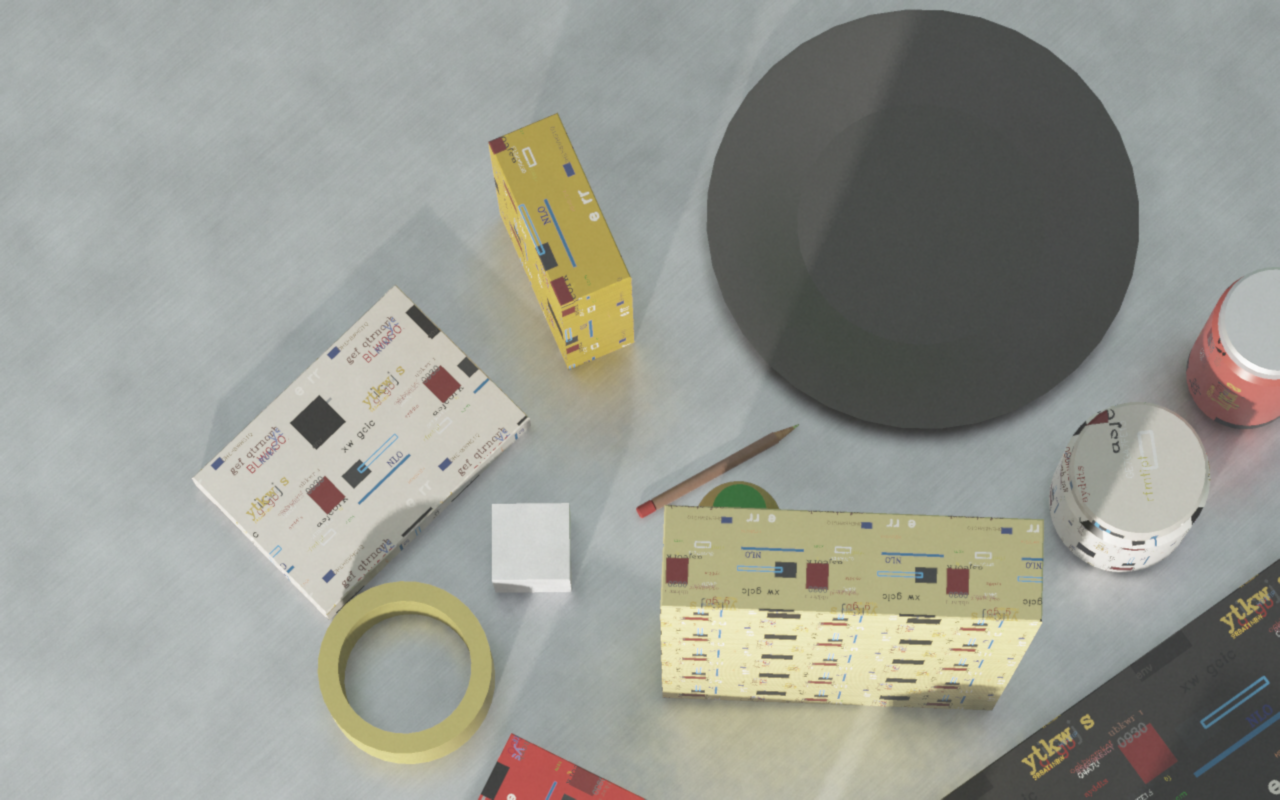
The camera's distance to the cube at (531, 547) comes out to 2.34 m.
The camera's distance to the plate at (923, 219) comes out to 2.42 m.
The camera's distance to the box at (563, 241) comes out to 2.26 m.
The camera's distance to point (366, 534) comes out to 2.37 m.
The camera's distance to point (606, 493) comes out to 2.39 m.
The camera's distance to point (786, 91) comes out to 2.43 m.
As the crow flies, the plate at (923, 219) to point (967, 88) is 0.08 m.
